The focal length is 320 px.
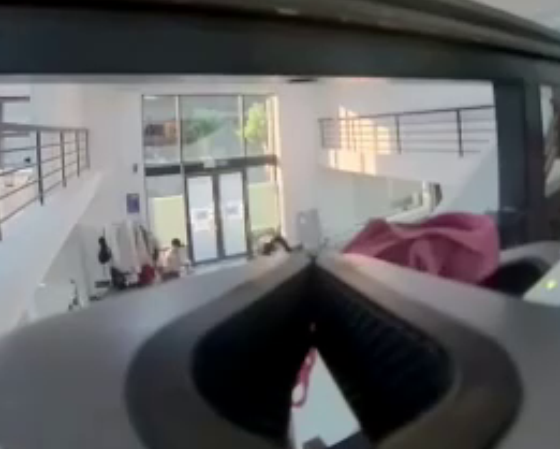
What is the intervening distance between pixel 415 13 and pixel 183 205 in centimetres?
762.3

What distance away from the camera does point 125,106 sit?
6.258 metres

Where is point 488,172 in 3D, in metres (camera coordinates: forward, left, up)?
(2.627, -1.897, 0.347)

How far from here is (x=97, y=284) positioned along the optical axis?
6706 millimetres

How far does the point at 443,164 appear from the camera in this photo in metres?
5.043

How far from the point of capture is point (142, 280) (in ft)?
22.765

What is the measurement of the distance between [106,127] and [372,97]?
5.778 m

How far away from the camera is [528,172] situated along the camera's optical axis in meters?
0.289

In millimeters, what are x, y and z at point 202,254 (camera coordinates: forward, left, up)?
(7952, 1822, -757)

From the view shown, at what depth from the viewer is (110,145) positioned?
6.299m

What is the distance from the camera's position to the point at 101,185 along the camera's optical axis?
6.405 meters

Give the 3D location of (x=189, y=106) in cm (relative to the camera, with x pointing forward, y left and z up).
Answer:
(694.0, 213.6, 260.0)

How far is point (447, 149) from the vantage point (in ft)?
16.218

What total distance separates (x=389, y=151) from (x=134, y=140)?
5.382 meters

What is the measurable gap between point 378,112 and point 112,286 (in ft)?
21.929

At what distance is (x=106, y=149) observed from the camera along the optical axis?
6.268 m
